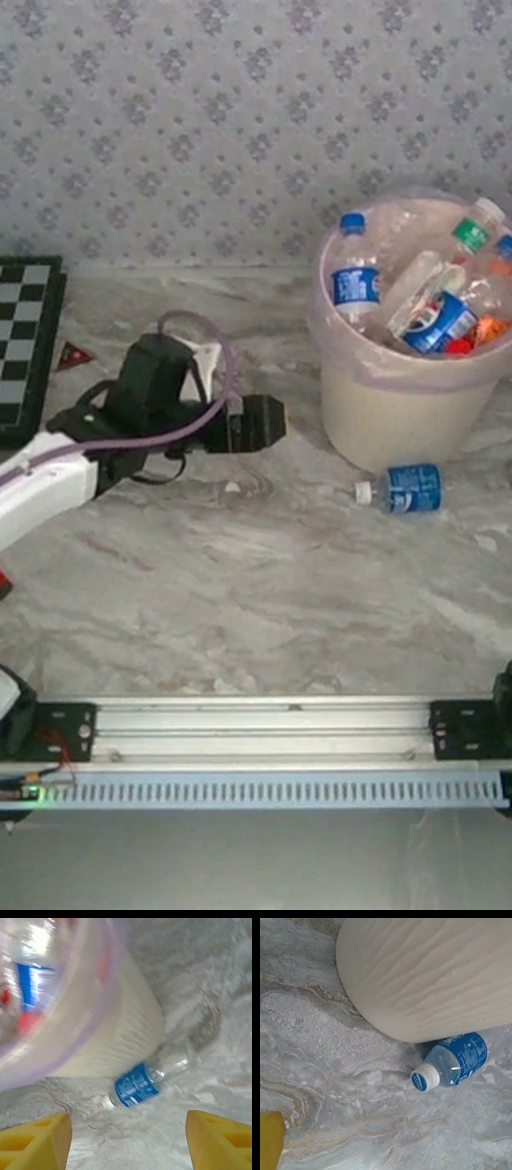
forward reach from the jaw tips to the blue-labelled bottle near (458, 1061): 7.3 in
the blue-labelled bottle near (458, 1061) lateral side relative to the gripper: right
